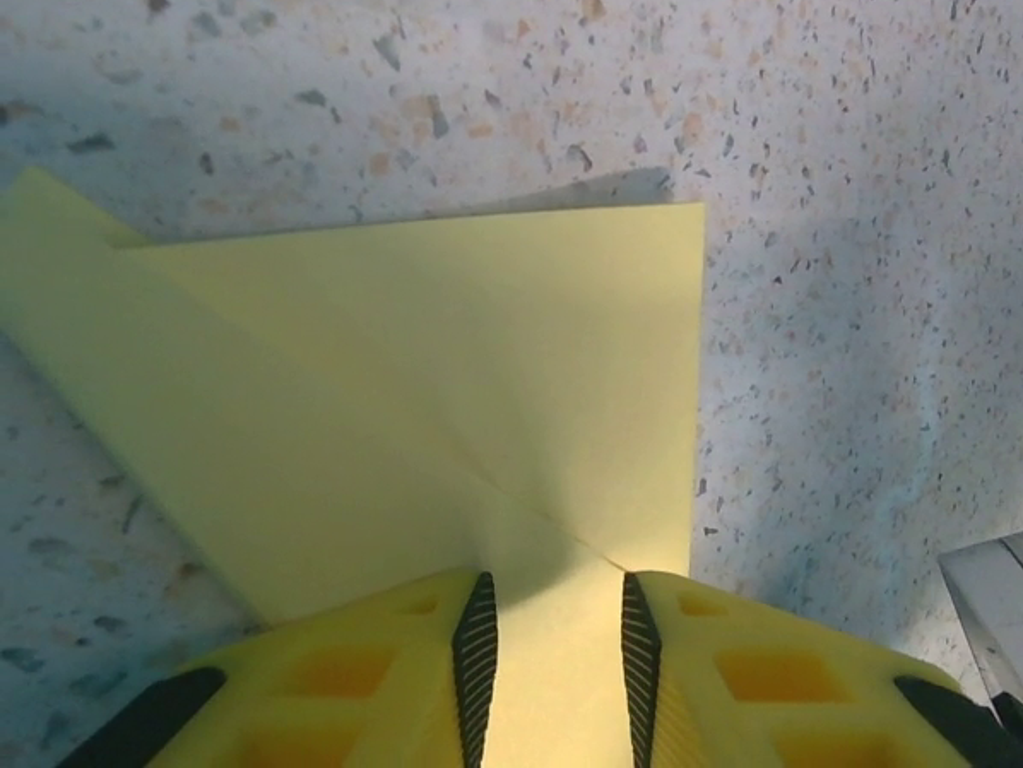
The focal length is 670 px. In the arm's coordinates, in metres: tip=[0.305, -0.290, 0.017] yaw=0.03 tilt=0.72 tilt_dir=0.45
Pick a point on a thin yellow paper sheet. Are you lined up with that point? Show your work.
Thin yellow paper sheet: pixel (363, 409)
Going straight down, the gripper lands at: (524, 578)
Error right in the picture ≈ -0.024 m
Error up in the picture ≈ 0.030 m
Picture right, in the arm's axes = (cos(yaw), sin(yaw)) = (cos(0.03), sin(0.03)) = (1.000, 0.030)
Picture up, in the arm's axes = (-sin(yaw), cos(yaw)) = (-0.030, 1.000)
Move = error right × picture right + error up × picture up = -0.024 × (1.000, 0.030) + 0.030 × (-0.030, 1.000) = (-0.025, 0.029) m
Target = tip + move = (0.305, -0.290) + (-0.025, 0.029) = (0.280, -0.261) m
Length of the move = √((-0.025)² + 0.029²) = 0.038 m
Lined up (within 0.02 m)? 0.038 ≥ 0.02, so no
